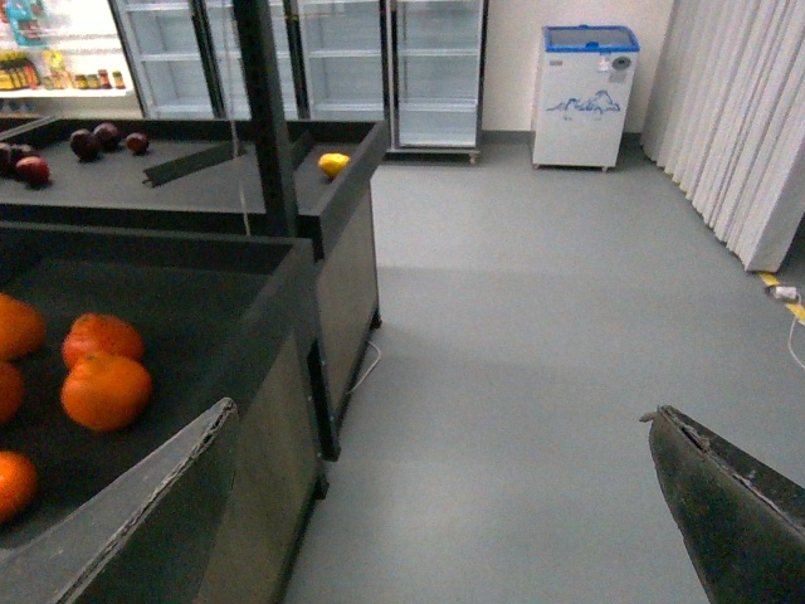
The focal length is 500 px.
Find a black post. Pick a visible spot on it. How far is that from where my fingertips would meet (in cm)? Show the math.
Where the fingertips would meet: pixel (442, 420), depth ~ 10.0 cm
Black post: pixel (258, 115), depth ~ 83.1 cm
Forward = object depth - fingertip depth = 83.1 - 10.0 = 73.1 cm
Right of the fingertips ~ -24.8 cm
Down from the fingertips ~ -34.3 cm
Straight-line distance = sqrt(forward**2 + right**2 + down**2) = sqrt(73.1**2 + (-24.8)**2 + (-34.3)**2) = 84.5 cm
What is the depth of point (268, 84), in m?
0.805
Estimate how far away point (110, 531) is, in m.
0.065
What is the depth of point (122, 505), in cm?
7.0
